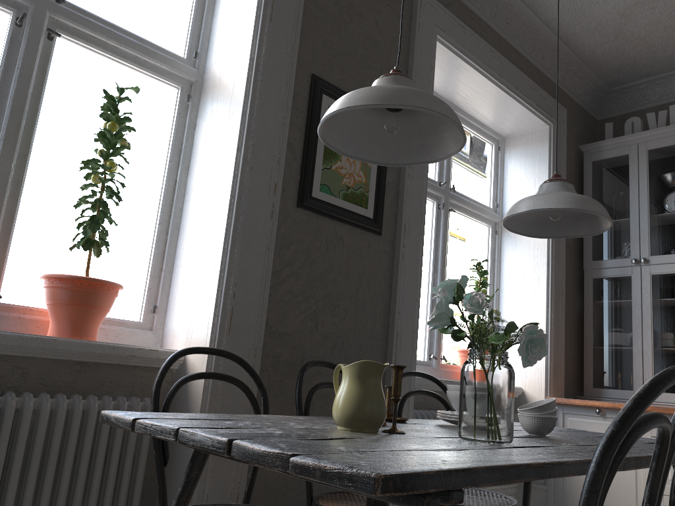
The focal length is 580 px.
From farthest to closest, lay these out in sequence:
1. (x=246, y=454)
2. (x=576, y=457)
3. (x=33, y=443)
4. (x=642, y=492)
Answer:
(x=642, y=492), (x=33, y=443), (x=576, y=457), (x=246, y=454)

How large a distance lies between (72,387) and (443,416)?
4.09 ft

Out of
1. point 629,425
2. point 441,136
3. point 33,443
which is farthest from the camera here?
point 33,443

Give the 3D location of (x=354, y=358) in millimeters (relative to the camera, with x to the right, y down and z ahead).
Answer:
(-38, 474, 2613)

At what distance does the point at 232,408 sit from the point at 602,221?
1.50 metres

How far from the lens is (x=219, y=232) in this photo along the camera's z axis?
7.28 ft

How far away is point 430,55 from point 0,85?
207cm

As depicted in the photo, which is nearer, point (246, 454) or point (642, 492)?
point (246, 454)

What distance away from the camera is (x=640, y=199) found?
4.09m

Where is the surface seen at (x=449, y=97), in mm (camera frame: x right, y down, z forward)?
(582, -1049, 3930)

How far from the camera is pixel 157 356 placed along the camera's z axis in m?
2.13

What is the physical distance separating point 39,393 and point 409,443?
1.32m

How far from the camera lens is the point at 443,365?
3.72 m

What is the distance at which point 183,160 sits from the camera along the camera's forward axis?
8.24 ft

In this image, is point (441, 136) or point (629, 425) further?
point (441, 136)

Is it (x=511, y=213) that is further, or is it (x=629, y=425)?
(x=511, y=213)

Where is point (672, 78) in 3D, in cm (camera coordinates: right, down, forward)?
(235, -132, 442)

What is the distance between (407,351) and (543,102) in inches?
89.9

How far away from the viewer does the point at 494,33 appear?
3788 millimetres

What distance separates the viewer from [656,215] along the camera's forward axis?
4003mm

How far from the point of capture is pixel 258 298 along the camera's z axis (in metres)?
2.24

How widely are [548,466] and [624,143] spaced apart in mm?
3723

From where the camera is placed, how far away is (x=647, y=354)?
3840mm
